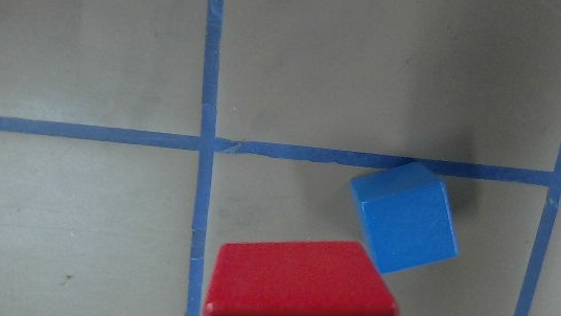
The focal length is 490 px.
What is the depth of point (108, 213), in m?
0.34
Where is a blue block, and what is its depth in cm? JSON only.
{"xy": [403, 207], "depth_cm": 27.9}
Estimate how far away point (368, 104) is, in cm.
31.5
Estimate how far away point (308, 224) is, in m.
0.34
